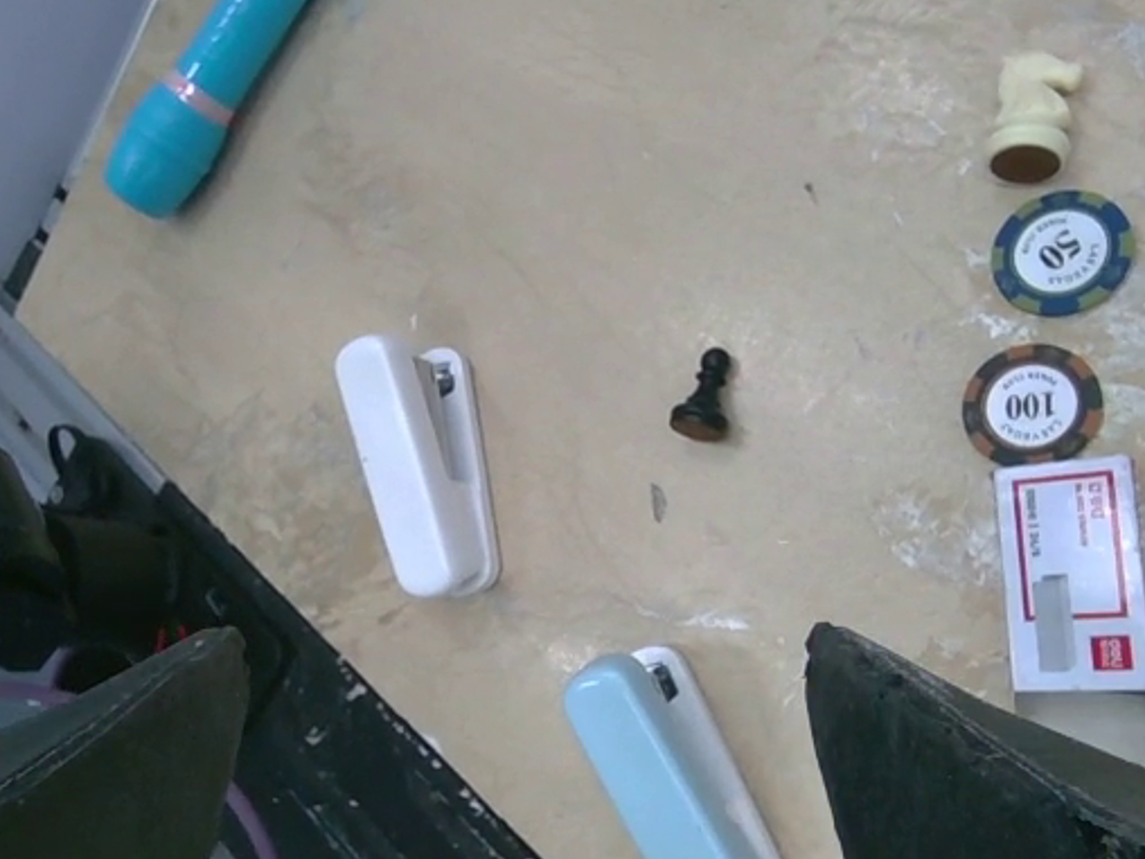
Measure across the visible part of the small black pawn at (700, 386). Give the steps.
Real size ≈ 3.1 cm
Endpoints: (699, 440), (702, 357)
Size in pixels = √((702 - 699)² + (440 - 357)²) = 83 px
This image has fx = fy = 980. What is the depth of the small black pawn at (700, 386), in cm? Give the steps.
Distance = focal length · real size / size in pixels = 980 · 3.1 / 83 = 36.6 cm
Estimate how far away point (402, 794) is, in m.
0.42
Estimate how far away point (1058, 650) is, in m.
0.28
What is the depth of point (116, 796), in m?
0.10
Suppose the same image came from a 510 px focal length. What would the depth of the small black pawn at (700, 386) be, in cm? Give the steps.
Distance = focal length · real size / size in pixels = 510 · 3.1 / 83 = 19.0 cm
